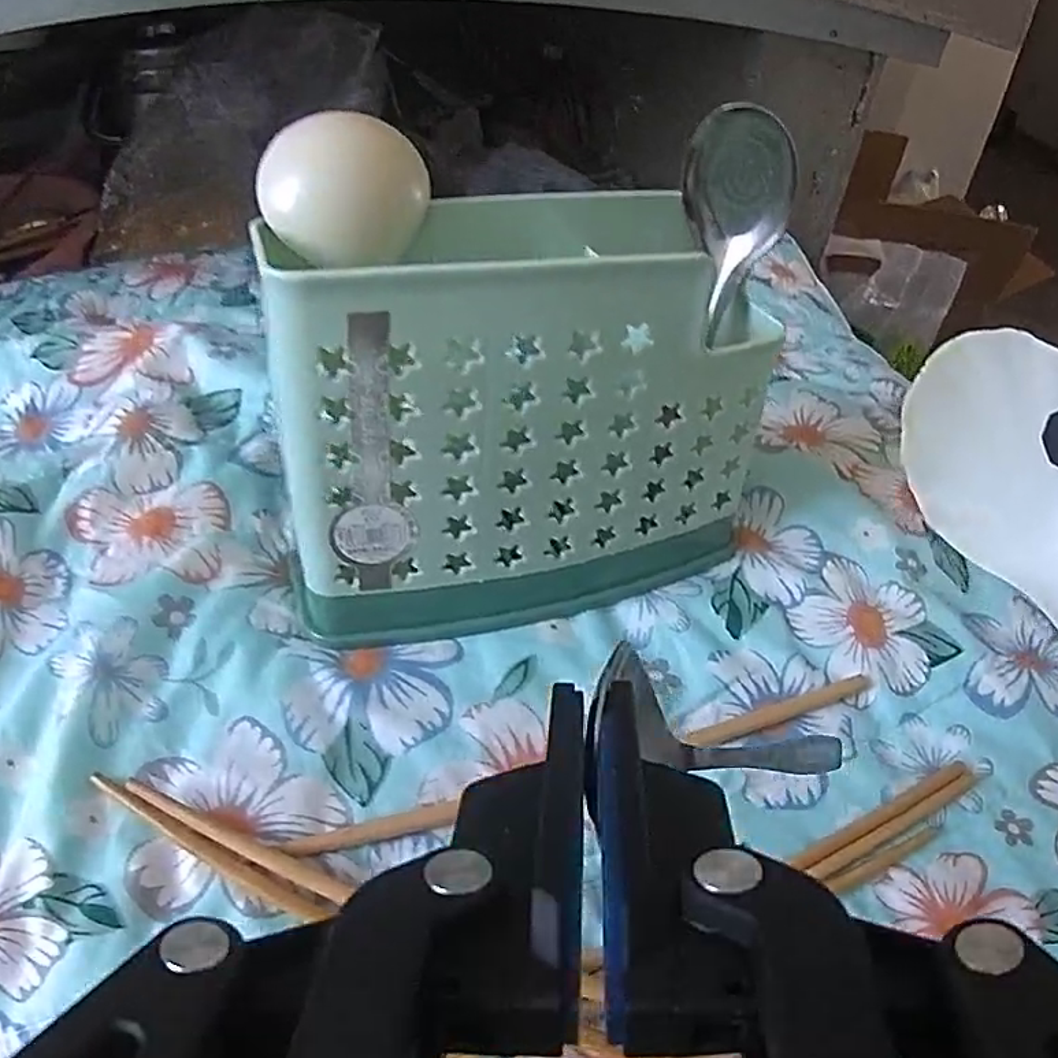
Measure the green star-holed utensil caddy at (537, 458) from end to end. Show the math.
True size: about 15.3 cm
Endpoints: (507, 197), (555, 615)
Apparent size = sqrt((555 - 507)^2 + (615 - 197)^2) = 421 px
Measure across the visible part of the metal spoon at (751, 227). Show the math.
True size: about 3.5 cm
Endpoints: (691, 227), (786, 227)
Apparent size = 786 - 691 = 95 px
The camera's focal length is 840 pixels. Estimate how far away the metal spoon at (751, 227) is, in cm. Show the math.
Distance = focal length * true size / apparent size = 840 * 3.5 / 95 = 30.9 cm
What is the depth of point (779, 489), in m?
0.380
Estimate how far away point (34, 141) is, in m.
0.644
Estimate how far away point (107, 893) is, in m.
0.204
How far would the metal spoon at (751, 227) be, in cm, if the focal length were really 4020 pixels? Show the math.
Distance = focal length * true size / apparent size = 4020 * 3.5 / 95 = 148.1 cm
